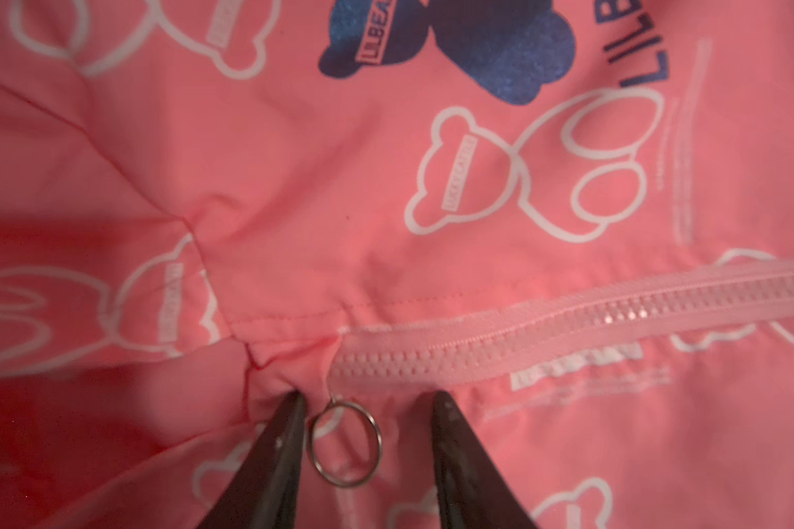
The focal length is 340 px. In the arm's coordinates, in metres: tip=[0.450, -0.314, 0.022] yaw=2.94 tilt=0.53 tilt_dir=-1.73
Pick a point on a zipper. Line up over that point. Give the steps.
Zipper: at (563, 322)
Going straight down, the gripper lands at: (364, 413)
Offset right in the picture: about 0.054 m
Offset up in the picture: about 0.023 m
Picture right, in the arm's axes = (cos(yaw), sin(yaw)) = (cos(2.94), sin(2.94)) = (-0.980, 0.200)
Picture up, in the arm's axes = (-sin(yaw), cos(yaw)) = (-0.200, -0.980)
Move = offset right * picture right + offset up * picture up = 0.054 * (-0.980, 0.200) + 0.023 * (-0.200, -0.980) = (-0.058, -0.012) m
New position = tip + move = (0.450, -0.314) + (-0.058, -0.012) = (0.392, -0.326) m
Distance to move = sqrt((-0.058)^2 + (-0.012)^2) = 0.059 m
Already lined up (within 0.02 m)? 0.059 >= 0.02, so no
